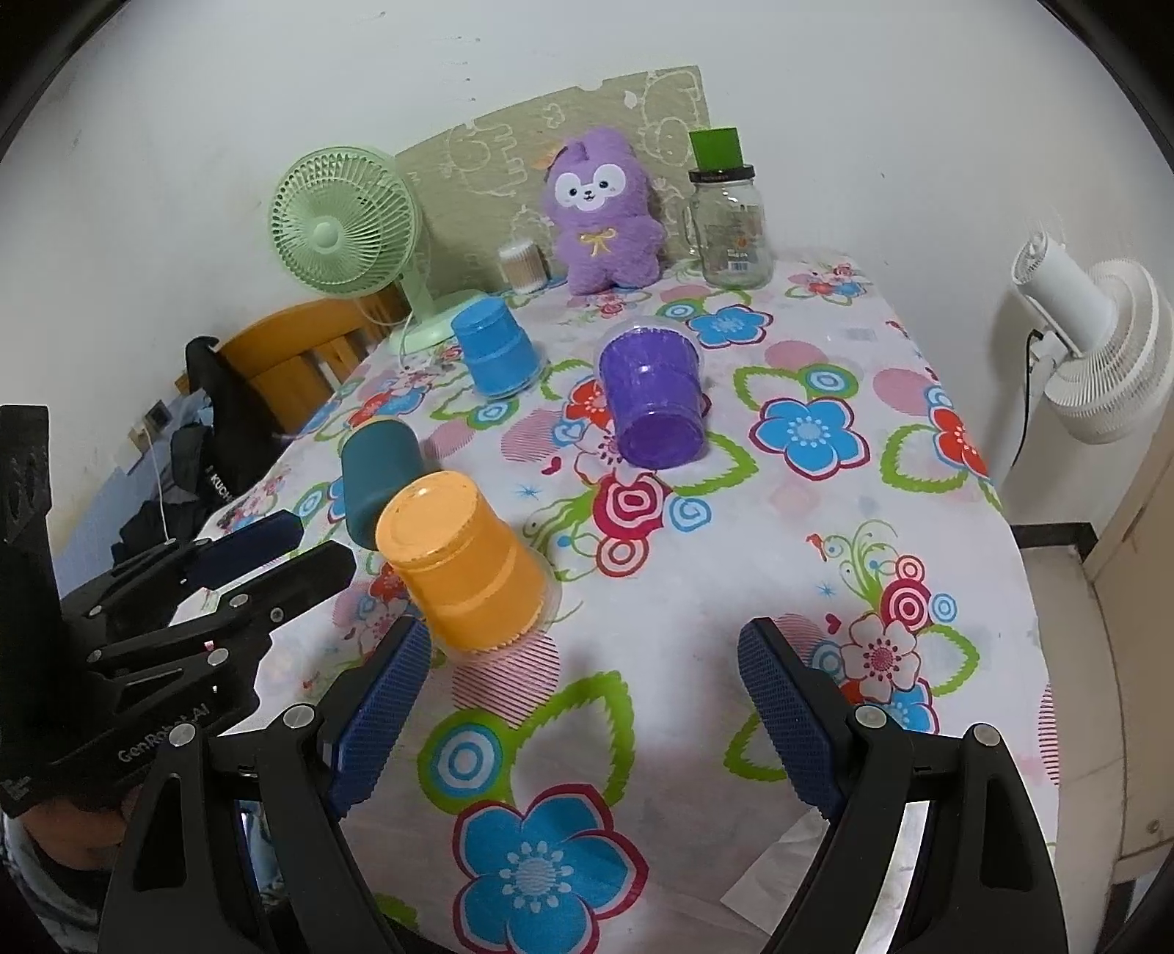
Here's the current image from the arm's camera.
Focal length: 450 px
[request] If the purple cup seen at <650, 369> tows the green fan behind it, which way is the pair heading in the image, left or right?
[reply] right
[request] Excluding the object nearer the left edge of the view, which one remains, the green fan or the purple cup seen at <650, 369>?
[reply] the purple cup
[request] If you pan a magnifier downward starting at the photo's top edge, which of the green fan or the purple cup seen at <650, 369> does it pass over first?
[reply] the green fan
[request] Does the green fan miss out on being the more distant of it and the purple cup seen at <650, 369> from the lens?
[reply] no
